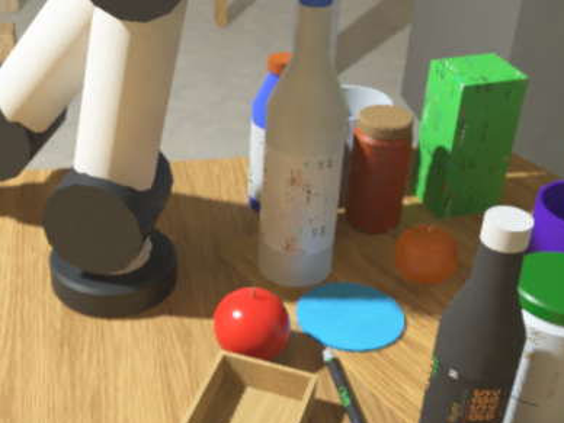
- Does the coaster located at column 349, row 317 lie farther from the camera than the jar located at column 561, row 343?
- yes
- What's the 3D distance the point at column 477, row 108 to the bottle located at column 303, row 150? Tell me briefly.
- Somewhere around 23.8 cm.
- Camera-to-point at column 433, row 375 range? Tell me briefly.
- Looks like 67.0 cm.
- From this vantage point, how far off is the bottle located at column 303, row 150? Tell me briefly.
- Approximately 82.6 cm.
- Compare the point at column 230, row 316 with the point at column 490, row 399: which one is closer to the camera? Answer in a sentence.
- The point at column 490, row 399 sits closer.
